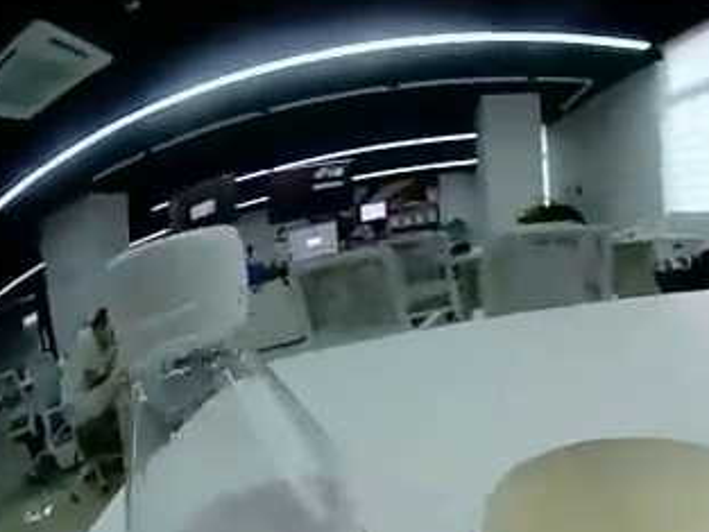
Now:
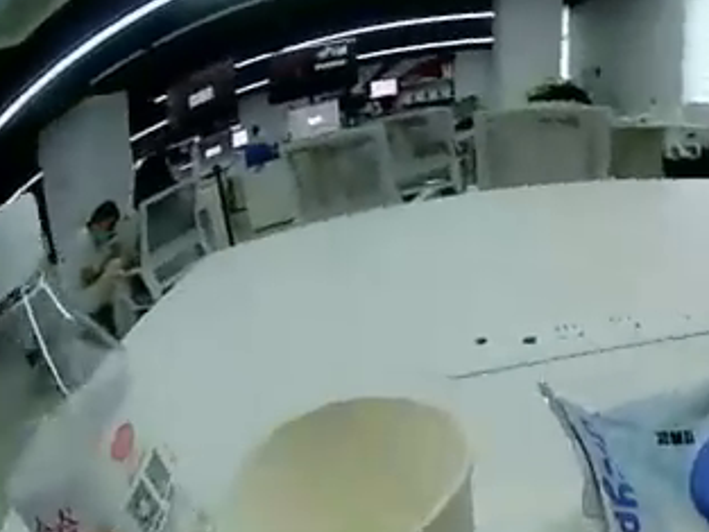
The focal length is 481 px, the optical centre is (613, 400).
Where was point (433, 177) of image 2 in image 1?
[434, 302]
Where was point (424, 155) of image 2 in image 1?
[419, 280]
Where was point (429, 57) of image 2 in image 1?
[411, 181]
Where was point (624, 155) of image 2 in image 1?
[620, 272]
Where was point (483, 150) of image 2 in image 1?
[491, 272]
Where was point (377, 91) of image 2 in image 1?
[366, 214]
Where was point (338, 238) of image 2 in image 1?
[381, 359]
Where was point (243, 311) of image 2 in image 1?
hidden
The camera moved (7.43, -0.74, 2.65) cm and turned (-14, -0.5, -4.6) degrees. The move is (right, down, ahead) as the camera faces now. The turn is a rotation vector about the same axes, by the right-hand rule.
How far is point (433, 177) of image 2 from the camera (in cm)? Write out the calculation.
Same point in image 1: (434, 302)
Lens distortion: too large to triangulate
Estimated depth ~ 247.9 cm
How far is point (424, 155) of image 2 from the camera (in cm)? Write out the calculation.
Same point in image 1: (419, 280)
Lens distortion: too large to triangulate
Estimated depth ~ 239.7 cm
